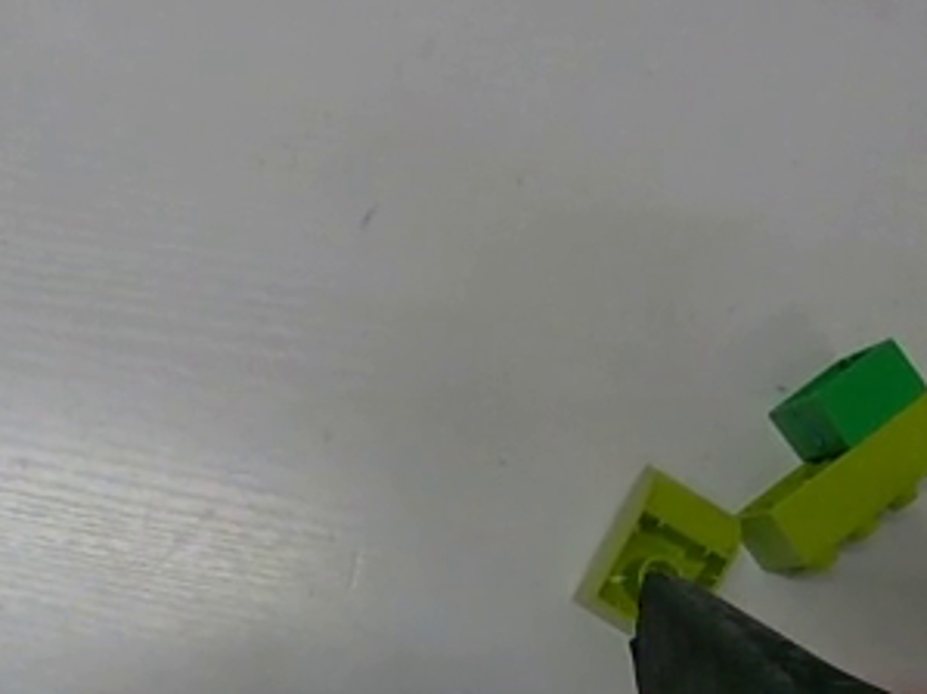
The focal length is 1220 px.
(1) To tow the green lego near (860, 391) toward the nearer side edge of the picture, do you pull it left?
Solution: no
(2) Ranked by vertical place in the image, with rank 1 nearest the top edge, which of the green lego near (860, 391) or the yellow-green lego near (826, 506) has the higher-numbered rank?
Solution: the yellow-green lego
